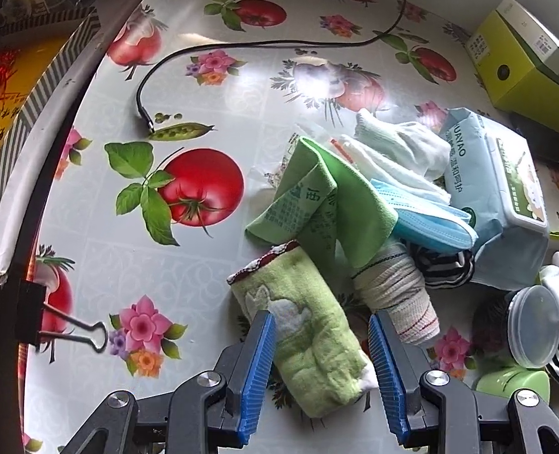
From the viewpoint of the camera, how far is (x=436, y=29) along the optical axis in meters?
0.391

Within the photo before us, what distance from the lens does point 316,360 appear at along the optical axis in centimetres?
17.3

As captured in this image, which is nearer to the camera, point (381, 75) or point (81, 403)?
point (81, 403)

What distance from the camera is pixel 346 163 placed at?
7.35 inches

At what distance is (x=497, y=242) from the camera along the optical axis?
0.672 feet

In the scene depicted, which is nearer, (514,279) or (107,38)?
(514,279)

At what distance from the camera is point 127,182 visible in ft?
0.755

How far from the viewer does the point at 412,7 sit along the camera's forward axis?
0.388 meters

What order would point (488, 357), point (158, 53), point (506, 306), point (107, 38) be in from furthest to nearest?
point (107, 38)
point (158, 53)
point (488, 357)
point (506, 306)

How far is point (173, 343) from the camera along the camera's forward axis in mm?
198

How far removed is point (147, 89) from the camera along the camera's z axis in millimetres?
259

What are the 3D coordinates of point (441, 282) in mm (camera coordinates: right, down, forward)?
(123, 42, 211)

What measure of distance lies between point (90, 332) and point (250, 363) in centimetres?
17.2

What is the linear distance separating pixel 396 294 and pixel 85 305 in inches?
8.87

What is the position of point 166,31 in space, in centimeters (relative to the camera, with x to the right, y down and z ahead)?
(-13.0, -21.2, 27.4)

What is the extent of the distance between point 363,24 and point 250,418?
45.1 cm

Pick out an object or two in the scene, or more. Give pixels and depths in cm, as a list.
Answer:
- bandage roll [397, 301]: 18.7 cm
- rolled green towel [306, 331]: 18.0 cm

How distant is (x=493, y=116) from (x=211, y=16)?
393 millimetres
